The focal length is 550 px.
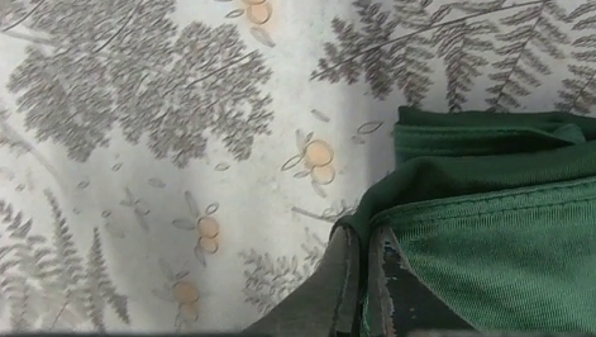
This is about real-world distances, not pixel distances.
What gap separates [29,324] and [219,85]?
0.179 meters

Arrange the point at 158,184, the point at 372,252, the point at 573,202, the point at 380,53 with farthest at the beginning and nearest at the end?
1. the point at 158,184
2. the point at 380,53
3. the point at 573,202
4. the point at 372,252

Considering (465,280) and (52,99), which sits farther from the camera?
(52,99)

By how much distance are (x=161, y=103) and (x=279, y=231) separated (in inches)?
2.62

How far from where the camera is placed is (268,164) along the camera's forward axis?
0.679ft

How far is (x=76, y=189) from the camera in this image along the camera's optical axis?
0.251 metres

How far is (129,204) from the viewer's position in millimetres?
241

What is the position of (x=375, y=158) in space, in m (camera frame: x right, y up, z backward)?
(0.027, 0.003, -0.189)

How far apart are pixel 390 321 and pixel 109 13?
0.175m

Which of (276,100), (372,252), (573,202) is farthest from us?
(276,100)

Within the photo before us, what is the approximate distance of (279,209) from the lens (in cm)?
21.2

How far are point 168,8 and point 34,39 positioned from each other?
66 millimetres

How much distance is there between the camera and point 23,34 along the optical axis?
9.18 inches

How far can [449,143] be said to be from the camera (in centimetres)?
16.3

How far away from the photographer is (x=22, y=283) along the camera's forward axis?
0.286m

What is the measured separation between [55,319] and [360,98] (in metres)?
0.200

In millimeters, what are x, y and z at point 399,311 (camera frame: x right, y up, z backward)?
(16, -23, -86)

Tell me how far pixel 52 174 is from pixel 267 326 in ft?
0.653

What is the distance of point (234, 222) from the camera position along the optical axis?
0.730 ft

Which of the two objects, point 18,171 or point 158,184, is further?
point 18,171

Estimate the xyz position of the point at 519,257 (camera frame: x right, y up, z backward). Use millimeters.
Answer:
(69, -28, -162)

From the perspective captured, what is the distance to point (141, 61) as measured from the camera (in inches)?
8.45

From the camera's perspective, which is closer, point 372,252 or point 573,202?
point 372,252
